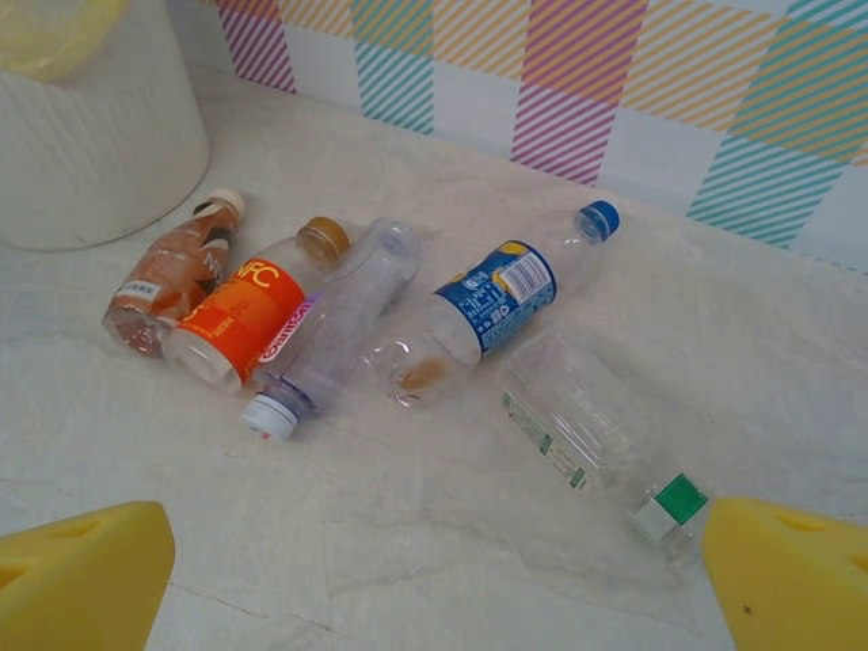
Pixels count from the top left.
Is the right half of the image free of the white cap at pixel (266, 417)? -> Yes.
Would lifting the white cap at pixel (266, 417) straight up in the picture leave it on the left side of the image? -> Yes.
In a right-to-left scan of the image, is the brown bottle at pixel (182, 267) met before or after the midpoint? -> After.
